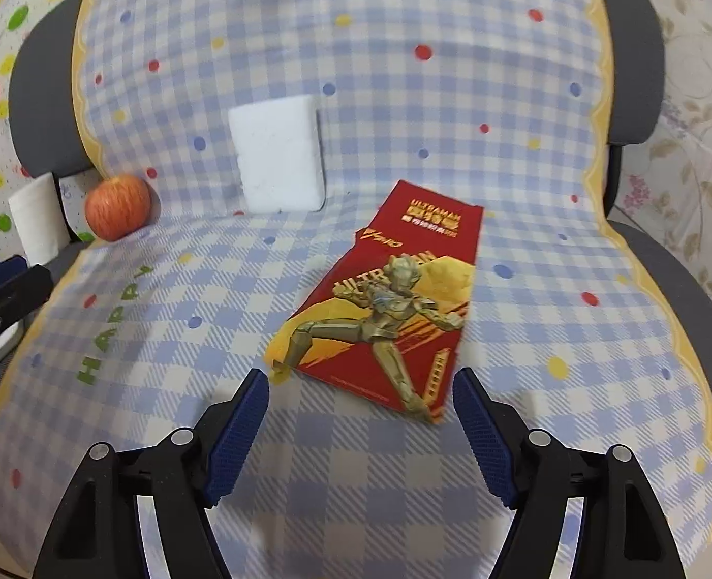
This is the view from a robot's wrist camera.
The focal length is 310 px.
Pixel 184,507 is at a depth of 0.046 meters.
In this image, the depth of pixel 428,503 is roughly 0.099 meters.
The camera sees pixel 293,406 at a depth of 0.127 meters.
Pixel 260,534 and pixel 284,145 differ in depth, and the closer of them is pixel 260,534.
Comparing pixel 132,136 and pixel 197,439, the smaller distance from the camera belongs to pixel 197,439.
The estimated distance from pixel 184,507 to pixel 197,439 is 0.023 meters.
